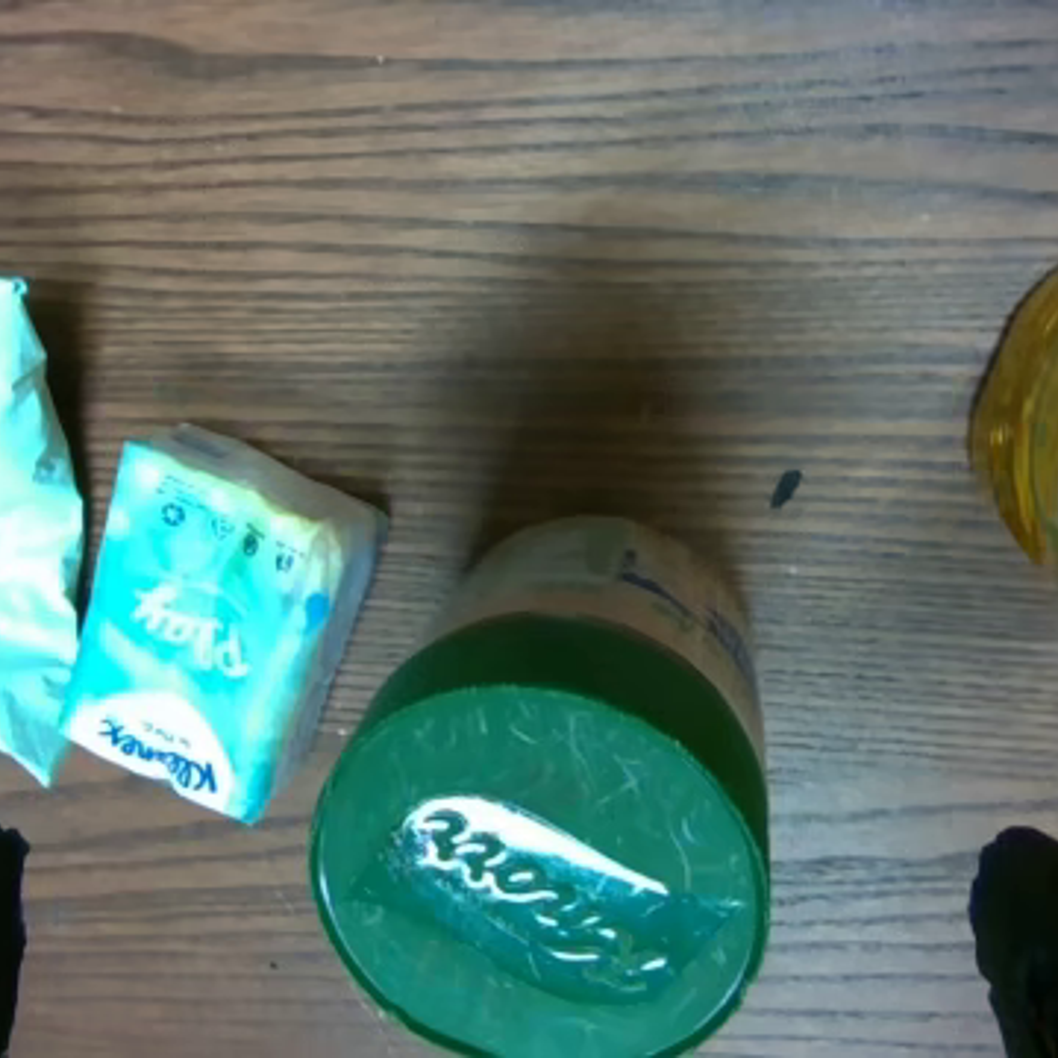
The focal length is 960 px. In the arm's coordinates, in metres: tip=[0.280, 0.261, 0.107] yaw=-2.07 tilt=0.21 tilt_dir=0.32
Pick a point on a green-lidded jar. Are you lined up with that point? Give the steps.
Green-lidded jar: at (545, 853)
Spot straight below the gripper: (556, 732)
Offset right in the image ≈ -0.002 m
Offset up in the image ≈ -0.018 m
Image right, in the arm's axes = (cos(yaw), sin(yaw)) = (cos(-2.07), sin(-2.07)) = (-0.479, -0.878)
Image up, in the arm's axes = (-sin(yaw), cos(yaw)) = (0.878, -0.479)
Move = offset right × image right + offset up × image up = -0.002 × (-0.479, -0.878) + (-0.018) × (0.878, -0.479) = (-0.015, 0.010) m
Goal = tip + move = (0.280, 0.261) + (-0.015, 0.010) = (0.265, 0.271) m
Distance to move = √((-0.015)² + 0.010²) = 0.018 m
Lined up (within 0.02 m)? 0.018 < 0.02, so yes
